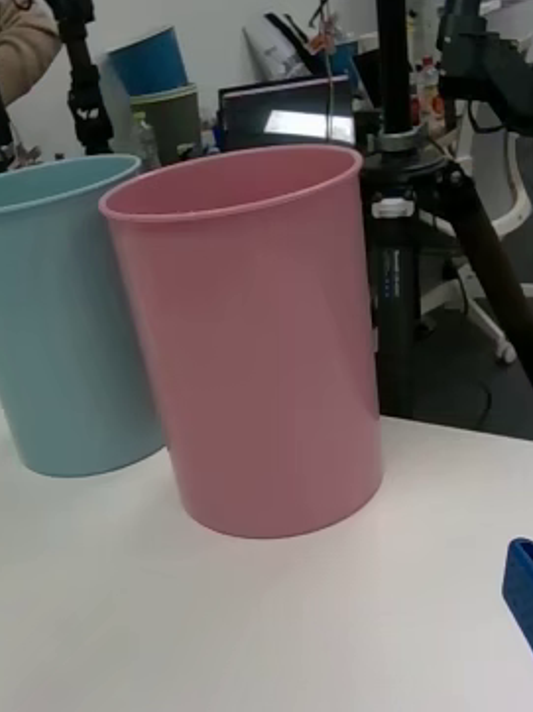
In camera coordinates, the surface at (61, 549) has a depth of 20.2 inches.
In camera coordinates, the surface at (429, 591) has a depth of 17.0 inches.
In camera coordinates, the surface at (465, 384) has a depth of 84.9 inches.
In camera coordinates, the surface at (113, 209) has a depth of 20.0 inches.
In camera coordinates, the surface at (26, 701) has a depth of 15.7 inches.
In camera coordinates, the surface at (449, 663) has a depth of 15.2 inches.
